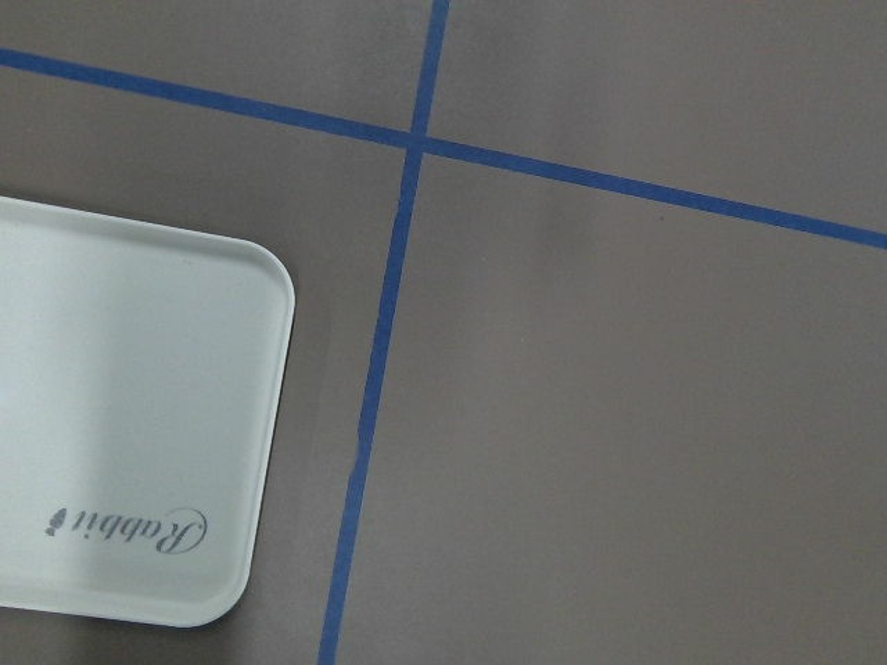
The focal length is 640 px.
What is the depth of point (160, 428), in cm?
37.5
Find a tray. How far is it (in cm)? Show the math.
Location: (146, 331)
Edge pixels: (104, 617), (150, 225)
Apparent span = sqrt((150 - 104)^2 + (617 - 225)^2) = 395 px
True span ≈ 22.9 cm
Depth = focal length * true span / apparent span = 640 * 22.9 / 395 = 37.1 cm
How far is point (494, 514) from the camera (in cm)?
40.1
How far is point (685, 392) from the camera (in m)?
0.41
